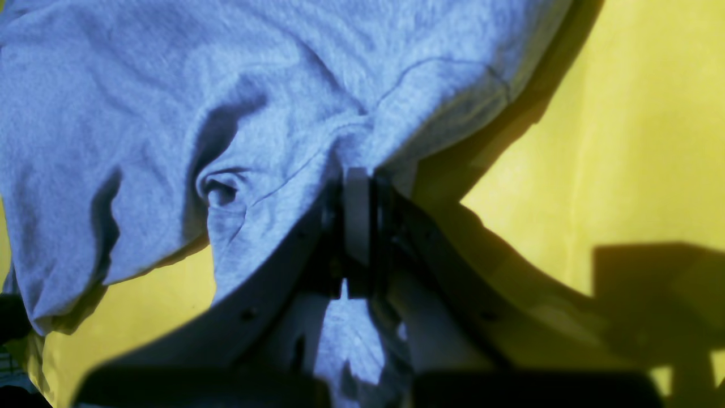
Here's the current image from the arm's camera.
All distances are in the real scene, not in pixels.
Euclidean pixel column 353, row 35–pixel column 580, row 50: 9cm.
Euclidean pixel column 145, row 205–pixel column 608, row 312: 26cm.
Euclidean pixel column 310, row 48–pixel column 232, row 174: 7cm.
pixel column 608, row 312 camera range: 11cm.
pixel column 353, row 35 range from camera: 14cm.
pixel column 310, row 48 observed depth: 16cm.
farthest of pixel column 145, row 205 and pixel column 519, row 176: Pixel column 145, row 205.
